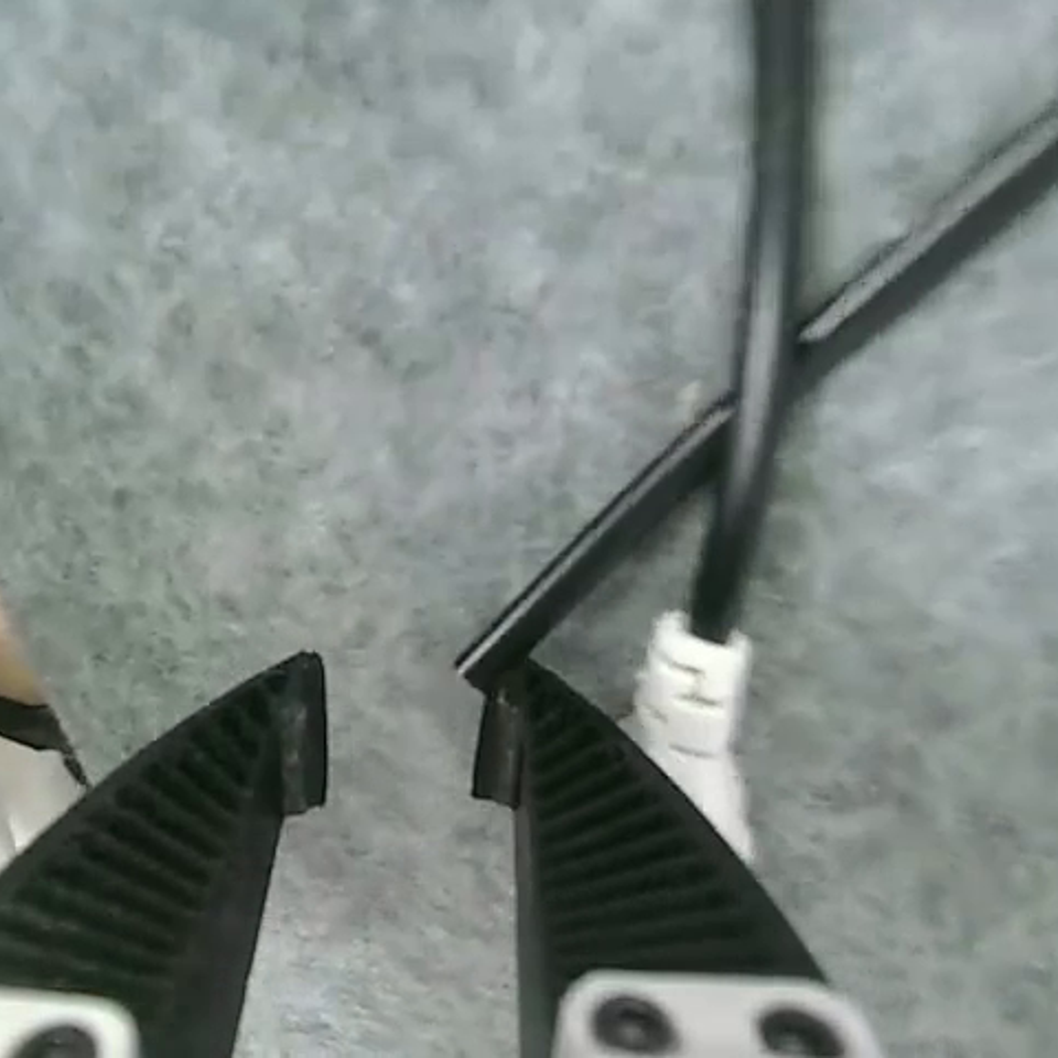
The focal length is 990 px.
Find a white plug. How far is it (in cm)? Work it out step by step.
Location: (691, 693)
Edges: (642, 736), (735, 735)
Apparent size = √((735 - 642)² + (736 - 735)²) = 93 px
Physical size ≈ 1.0 cm
Distance from the camera = focal length × physical size / apparent size = 990 × 1.0 / 93 = 10.6 cm
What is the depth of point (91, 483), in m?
0.14
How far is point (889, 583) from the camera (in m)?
0.11
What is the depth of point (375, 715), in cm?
14.2
